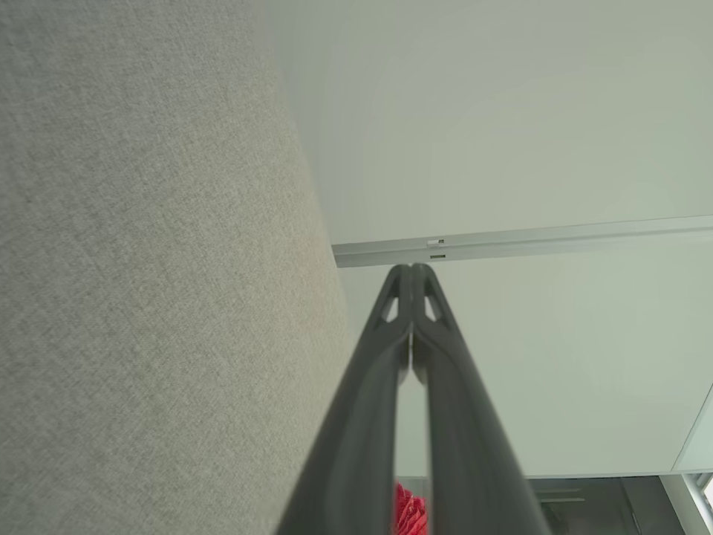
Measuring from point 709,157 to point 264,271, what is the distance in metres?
0.79

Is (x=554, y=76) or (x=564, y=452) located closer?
(x=554, y=76)

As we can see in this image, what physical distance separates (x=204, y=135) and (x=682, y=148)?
0.77 m

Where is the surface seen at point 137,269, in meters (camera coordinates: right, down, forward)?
(-0.103, 0.001, 0.181)

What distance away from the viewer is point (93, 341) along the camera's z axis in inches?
6.29

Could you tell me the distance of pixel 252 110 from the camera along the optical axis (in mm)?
294

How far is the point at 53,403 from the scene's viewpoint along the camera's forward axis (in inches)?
5.70

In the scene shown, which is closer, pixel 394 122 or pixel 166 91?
pixel 166 91

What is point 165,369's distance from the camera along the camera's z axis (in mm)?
194

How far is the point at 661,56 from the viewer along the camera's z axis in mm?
493

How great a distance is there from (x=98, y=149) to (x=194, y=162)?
2.42 inches

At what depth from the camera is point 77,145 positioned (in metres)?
0.16

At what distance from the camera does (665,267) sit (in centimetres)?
69.2

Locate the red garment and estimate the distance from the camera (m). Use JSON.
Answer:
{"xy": [411, 513], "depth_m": 0.583}

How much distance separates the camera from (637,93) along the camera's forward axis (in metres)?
0.53

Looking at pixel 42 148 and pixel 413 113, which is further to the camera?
pixel 413 113

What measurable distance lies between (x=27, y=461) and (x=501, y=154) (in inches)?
27.75

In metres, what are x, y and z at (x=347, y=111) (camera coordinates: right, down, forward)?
(-0.015, -0.293, 0.663)
